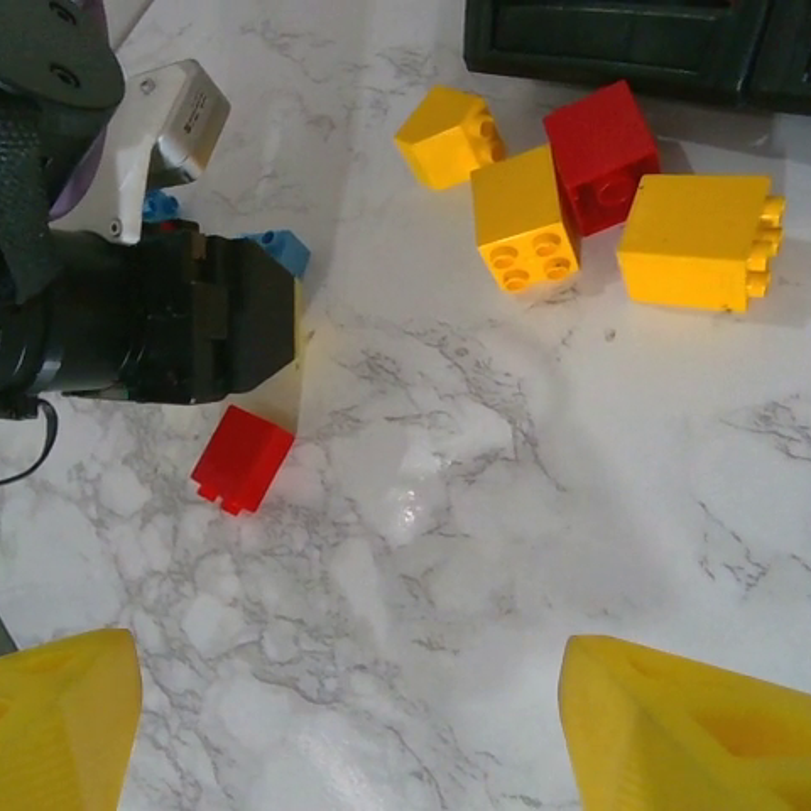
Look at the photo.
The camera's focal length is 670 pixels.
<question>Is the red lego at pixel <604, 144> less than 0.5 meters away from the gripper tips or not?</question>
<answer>yep</answer>
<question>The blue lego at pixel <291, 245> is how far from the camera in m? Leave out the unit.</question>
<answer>0.326</answer>
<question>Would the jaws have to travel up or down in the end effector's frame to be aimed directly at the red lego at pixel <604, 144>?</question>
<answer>up</answer>
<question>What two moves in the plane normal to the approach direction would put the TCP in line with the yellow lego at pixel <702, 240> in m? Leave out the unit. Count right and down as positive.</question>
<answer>+0.109, -0.034</answer>
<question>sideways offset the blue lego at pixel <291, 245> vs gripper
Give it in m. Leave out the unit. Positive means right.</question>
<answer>-0.030</answer>
